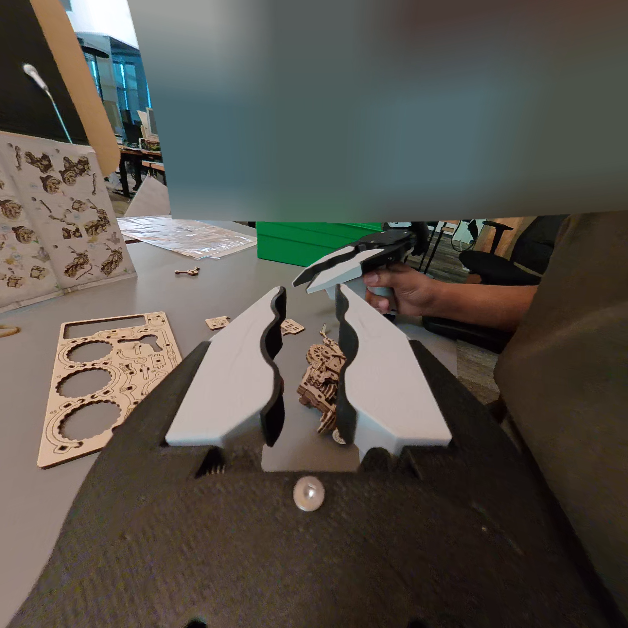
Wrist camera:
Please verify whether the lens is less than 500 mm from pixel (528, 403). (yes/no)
yes
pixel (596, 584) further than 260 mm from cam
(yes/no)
no
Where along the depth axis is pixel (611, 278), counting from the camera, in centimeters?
17.6 cm from the camera.
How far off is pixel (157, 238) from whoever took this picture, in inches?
About 21.3 in from the camera.
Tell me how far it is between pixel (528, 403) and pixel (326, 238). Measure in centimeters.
Roughly 39.9 cm in a straight line.
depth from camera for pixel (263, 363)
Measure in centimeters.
8.4 cm.
